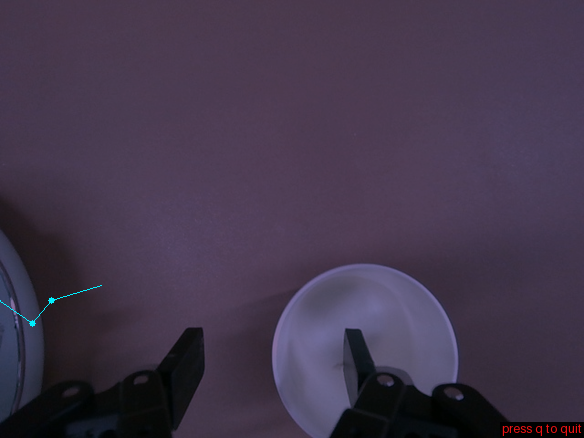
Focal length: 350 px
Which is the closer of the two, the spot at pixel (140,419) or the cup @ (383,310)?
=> The spot at pixel (140,419)
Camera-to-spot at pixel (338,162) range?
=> Approx. 24.1 cm
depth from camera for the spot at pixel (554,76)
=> Approx. 24.4 cm
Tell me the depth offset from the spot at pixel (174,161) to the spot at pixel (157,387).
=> Approx. -13.5 cm
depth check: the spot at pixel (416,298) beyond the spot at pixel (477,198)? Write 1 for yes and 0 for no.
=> 0
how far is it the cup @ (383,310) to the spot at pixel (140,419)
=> Approx. 14.6 cm
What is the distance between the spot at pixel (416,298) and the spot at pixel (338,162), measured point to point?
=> Approx. 10.7 cm
